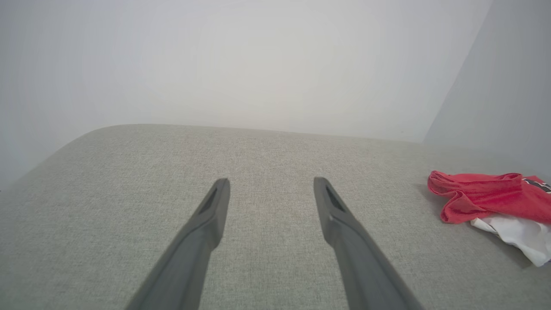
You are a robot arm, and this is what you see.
The range from the camera to point (441, 11) is 0.534 meters.
From the lens, point (422, 270) is about 0.211 meters away.
The distance between the lens and point (85, 274) is 0.173 meters.
Point (462, 51) appears at a camera distance of 0.594 meters.
Judging by eye, point (383, 46) is 0.571 meters from the camera.
